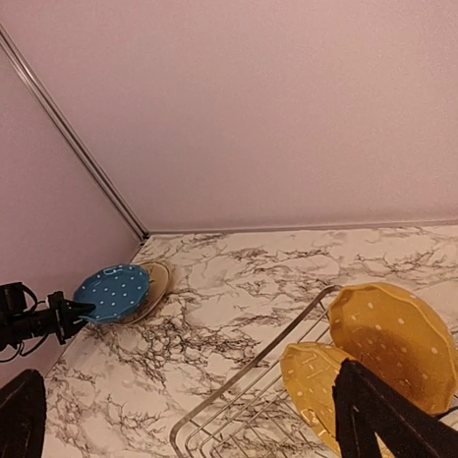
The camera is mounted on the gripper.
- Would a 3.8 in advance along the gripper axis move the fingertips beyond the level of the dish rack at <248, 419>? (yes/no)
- no
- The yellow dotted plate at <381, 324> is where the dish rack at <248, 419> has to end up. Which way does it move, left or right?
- right
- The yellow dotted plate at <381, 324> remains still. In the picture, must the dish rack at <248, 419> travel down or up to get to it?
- up
